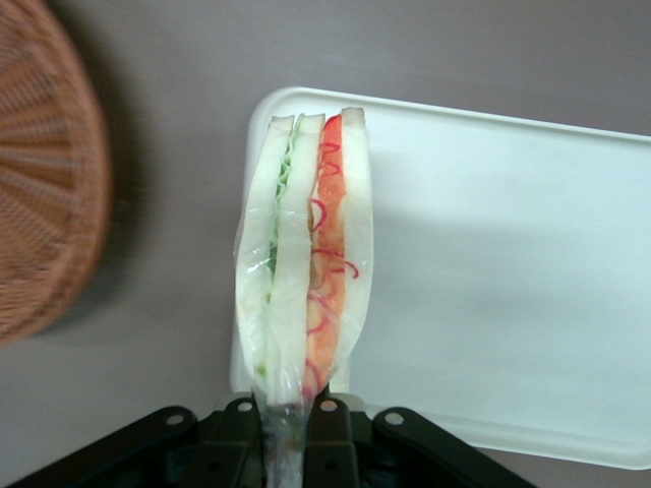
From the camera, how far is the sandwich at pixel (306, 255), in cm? 14.4 centimetres
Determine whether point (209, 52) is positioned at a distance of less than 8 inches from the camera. Nope
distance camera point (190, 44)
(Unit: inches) 10.7 inches
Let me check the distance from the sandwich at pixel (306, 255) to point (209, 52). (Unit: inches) 8.0 inches
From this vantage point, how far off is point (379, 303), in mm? 315 millimetres
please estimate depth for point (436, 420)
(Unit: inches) 13.4 inches
